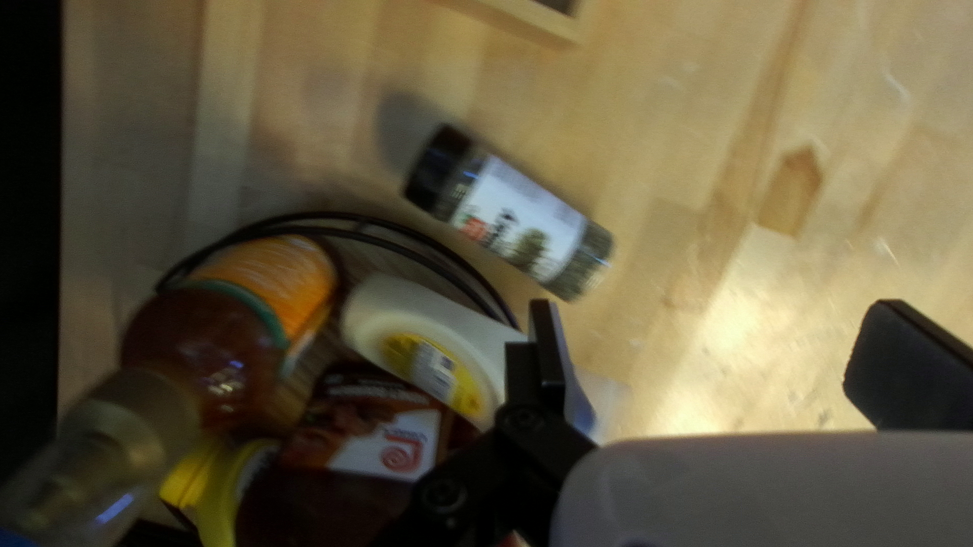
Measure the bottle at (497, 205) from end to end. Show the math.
True span ~ 10.6 cm
Endpoints: (420, 156), (601, 272)
Span in the image = sqrt((601 - 420)**2 + (272 - 156)**2) = 215 px
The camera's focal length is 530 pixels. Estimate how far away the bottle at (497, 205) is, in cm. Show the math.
Distance = focal length * true span / span in the image = 530 * 10.6 / 215 = 26.1 cm
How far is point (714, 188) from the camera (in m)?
0.297
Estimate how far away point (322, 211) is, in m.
0.293
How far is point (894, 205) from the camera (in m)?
0.297
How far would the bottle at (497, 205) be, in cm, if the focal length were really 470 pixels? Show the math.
Distance = focal length * true span / span in the image = 470 * 10.6 / 215 = 23.2 cm
